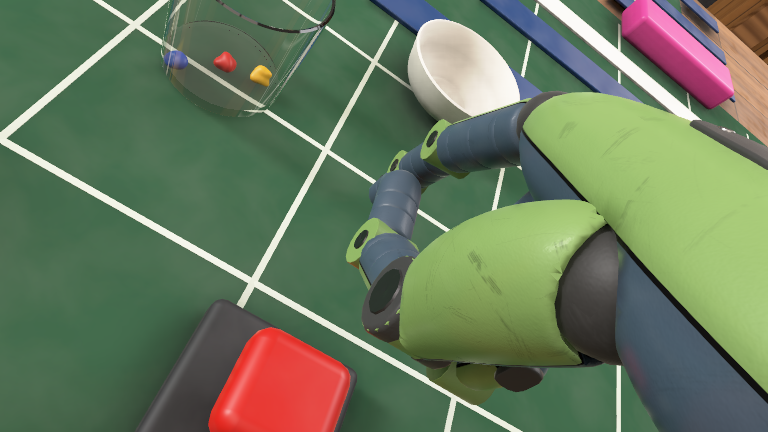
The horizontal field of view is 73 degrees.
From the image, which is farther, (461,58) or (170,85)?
(461,58)

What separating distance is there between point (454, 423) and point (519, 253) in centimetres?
27.9

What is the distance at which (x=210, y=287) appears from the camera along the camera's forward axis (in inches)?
11.50

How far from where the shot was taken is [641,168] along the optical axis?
7.9 cm

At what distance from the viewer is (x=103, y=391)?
24.4cm

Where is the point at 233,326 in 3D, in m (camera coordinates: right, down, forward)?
(-0.076, 0.056, 0.265)

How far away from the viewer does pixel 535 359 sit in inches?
3.48

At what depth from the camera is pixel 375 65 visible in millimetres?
456

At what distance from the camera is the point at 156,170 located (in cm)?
30.8

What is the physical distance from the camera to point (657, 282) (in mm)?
65

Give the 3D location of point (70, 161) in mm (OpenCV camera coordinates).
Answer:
(-171, -30, 284)

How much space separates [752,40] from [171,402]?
2.647m

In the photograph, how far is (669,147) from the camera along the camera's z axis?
0.080 metres

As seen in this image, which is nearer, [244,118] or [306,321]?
[306,321]

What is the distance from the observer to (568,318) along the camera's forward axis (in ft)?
0.259

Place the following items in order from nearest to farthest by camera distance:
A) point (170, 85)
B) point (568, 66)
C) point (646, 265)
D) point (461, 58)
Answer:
point (646, 265), point (170, 85), point (461, 58), point (568, 66)

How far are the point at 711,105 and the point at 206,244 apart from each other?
0.824m

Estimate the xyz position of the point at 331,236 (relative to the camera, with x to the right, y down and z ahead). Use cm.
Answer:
(-3.5, 1.4, 35.0)

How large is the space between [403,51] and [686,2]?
0.846 metres

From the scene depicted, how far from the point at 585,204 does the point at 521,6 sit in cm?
63.1

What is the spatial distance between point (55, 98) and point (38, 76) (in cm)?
1.6

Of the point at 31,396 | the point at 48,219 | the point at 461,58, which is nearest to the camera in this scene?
the point at 31,396

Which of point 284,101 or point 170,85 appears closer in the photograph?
point 170,85
